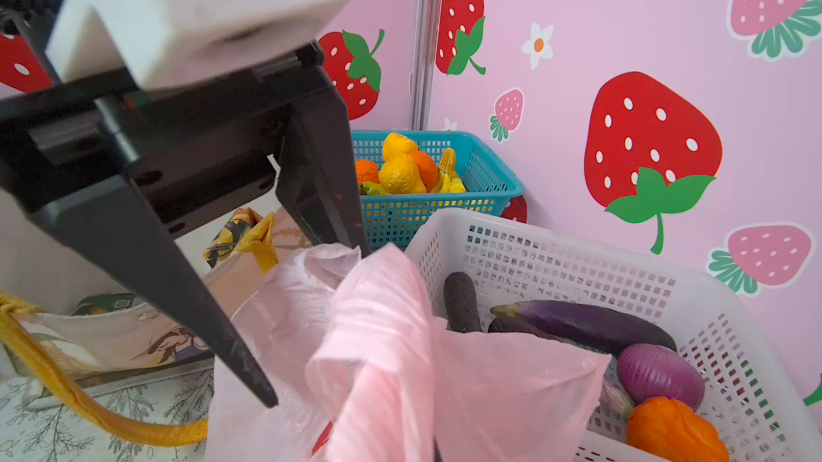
**If the camera swivels sideways, in which direction, left or right, is the purple onion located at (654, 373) lost before it is ever centred?**
left

**Which side edge of the image, right or left, would the purple onion reach first if pushed sideways along the shortest route out?**
right

